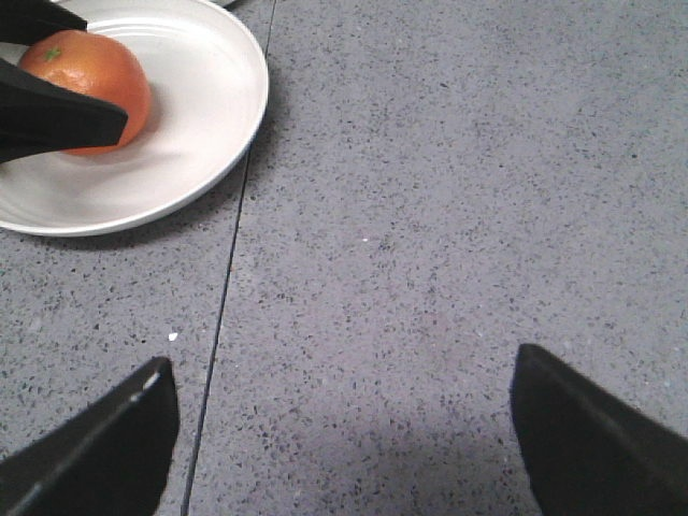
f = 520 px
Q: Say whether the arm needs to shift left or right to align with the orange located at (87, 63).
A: left
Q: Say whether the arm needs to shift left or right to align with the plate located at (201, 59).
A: left
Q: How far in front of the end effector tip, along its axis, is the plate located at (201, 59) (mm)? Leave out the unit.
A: 278
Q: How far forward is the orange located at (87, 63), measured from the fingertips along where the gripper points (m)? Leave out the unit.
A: 0.199
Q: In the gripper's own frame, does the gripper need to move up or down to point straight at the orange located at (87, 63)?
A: up
